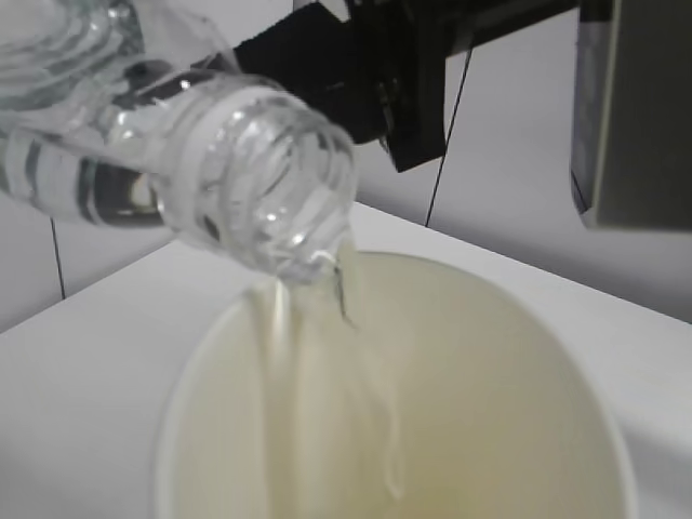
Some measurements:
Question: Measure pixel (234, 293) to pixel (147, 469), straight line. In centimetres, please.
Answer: About 21.2 centimetres.

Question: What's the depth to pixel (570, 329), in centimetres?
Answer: About 58.7 centimetres.

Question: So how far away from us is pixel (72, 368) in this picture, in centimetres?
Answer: About 44.1 centimetres.

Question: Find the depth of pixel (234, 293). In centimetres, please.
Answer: About 55.6 centimetres.

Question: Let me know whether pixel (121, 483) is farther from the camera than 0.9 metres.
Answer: No.

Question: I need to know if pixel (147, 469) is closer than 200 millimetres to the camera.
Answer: No.

